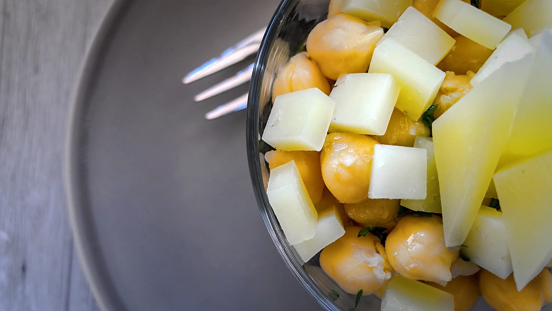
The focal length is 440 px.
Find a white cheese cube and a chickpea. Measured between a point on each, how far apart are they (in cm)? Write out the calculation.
White cheese cube: at (292, 204), depth ~ 7.2 cm
Chickpea: at (343, 45), depth ~ 7.5 cm
Gap in the image plane ~ 2.8 cm
Depth gap = 7.5 - 7.2 = 0.3 cm
Total distance = sqrt(gap in the image plane**2 + depth gap**2) = sqrt(2.8**2 + 0.3**2) = 2.8 cm
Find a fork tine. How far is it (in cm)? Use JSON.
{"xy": [227, 57], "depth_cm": 10.4}
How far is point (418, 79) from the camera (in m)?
0.070
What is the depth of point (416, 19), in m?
0.074
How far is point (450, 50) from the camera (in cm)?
7.6
